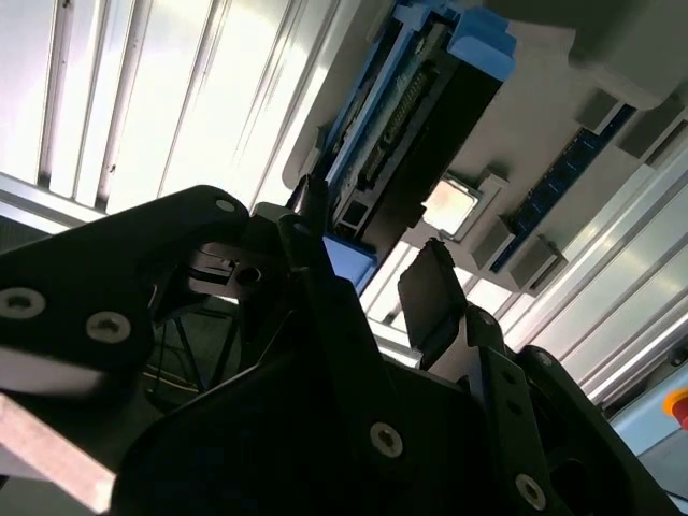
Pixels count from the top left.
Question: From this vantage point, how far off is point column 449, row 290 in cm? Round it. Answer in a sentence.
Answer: The depth is 13 cm.

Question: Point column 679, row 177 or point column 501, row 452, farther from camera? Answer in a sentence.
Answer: Point column 679, row 177 is the more distant one.

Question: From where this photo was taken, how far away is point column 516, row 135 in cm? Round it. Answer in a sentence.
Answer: I'd say 27 cm.

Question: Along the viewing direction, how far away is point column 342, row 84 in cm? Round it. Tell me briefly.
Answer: 26 cm from the camera.

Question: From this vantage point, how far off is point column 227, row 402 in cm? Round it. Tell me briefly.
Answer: Approximately 7 cm.

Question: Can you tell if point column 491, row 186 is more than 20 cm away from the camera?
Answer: yes

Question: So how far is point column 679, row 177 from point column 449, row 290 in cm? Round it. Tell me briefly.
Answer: 27 cm or so.

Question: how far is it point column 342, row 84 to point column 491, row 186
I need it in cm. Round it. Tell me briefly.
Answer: Straight line: 12 cm.

